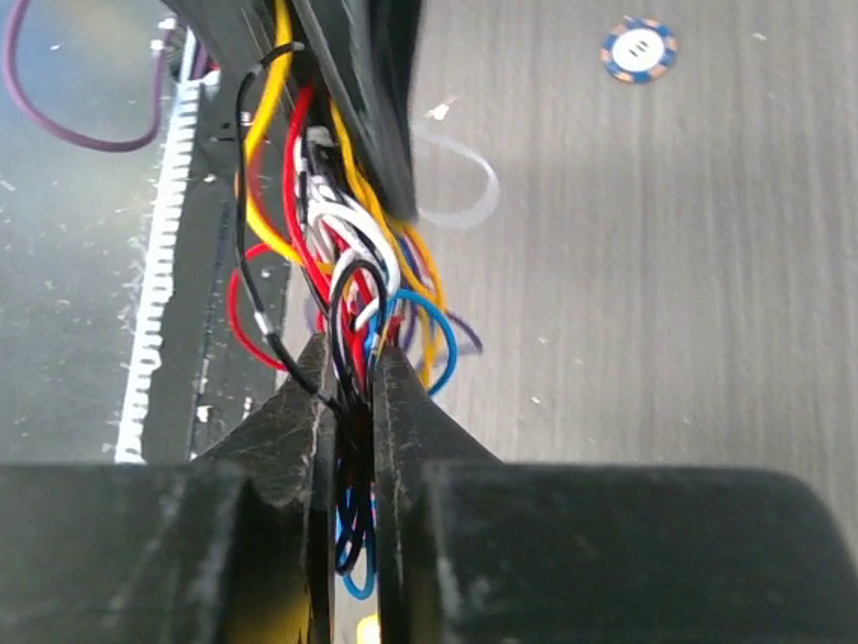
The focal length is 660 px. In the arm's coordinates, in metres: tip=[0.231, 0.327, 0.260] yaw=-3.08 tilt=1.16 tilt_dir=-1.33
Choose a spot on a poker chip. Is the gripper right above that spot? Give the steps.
Poker chip: pixel (638, 52)
Spot straight below the gripper: (528, 411)
Gap right in the image ≈ 0.078 m
Gap up in the image ≈ 0.209 m
Image right, in the arm's axes = (cos(yaw), sin(yaw)) = (cos(-3.08), sin(-3.08)) = (-0.998, -0.062)
Image up, in the arm's axes = (-sin(yaw), cos(yaw)) = (0.062, -0.998)
Move = gap right × image right + gap up × image up = 0.078 × (-0.998, -0.062) + 0.209 × (0.062, -0.998) = (-0.065, -0.213) m
Goal = tip + move = (0.231, 0.327) + (-0.065, -0.213) = (0.166, 0.114) m
Distance to move = √((-0.065)² + (-0.213)²) = 0.223 m
Lined up (within 0.02 m)? 0.223 ≥ 0.02, so no
